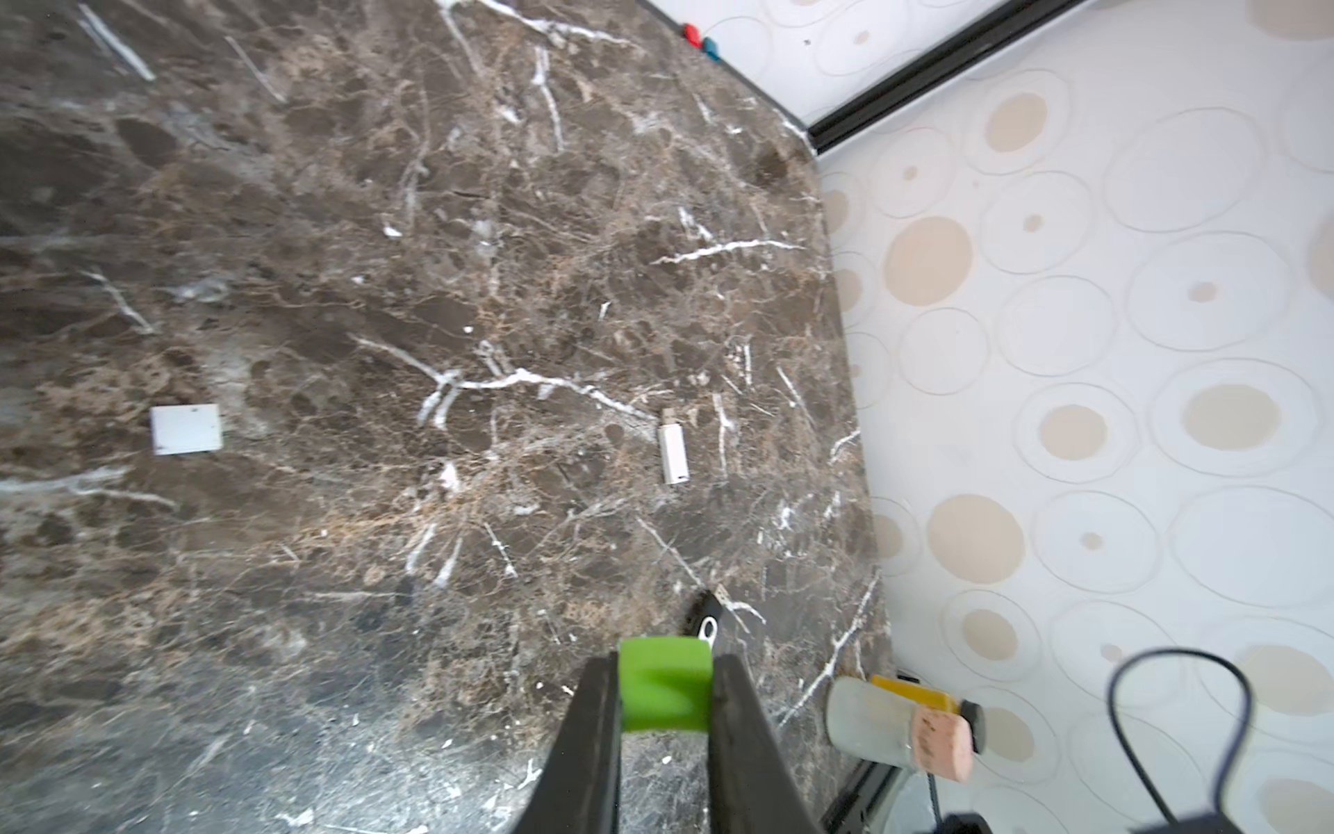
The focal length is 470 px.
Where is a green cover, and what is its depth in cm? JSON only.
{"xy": [664, 670], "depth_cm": 8.6}
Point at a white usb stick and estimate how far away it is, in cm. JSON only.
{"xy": [669, 432], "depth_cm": 35.5}
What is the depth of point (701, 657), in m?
0.09
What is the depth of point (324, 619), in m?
0.20
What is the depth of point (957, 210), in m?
0.58
